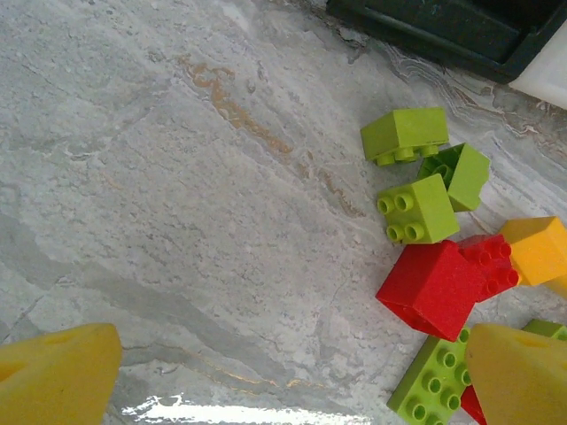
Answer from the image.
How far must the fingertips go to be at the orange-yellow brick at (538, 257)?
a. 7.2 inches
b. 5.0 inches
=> a
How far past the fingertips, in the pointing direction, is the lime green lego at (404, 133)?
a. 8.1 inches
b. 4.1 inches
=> b
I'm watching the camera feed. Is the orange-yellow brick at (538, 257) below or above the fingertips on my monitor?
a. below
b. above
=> b
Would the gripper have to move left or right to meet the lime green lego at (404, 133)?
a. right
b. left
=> a
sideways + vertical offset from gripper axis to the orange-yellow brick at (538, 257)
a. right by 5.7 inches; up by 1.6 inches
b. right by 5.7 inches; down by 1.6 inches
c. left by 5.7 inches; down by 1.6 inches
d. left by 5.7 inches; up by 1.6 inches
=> b
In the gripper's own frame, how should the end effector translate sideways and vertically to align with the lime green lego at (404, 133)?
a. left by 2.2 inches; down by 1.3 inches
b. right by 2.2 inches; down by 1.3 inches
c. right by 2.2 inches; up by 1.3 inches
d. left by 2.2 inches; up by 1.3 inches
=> c
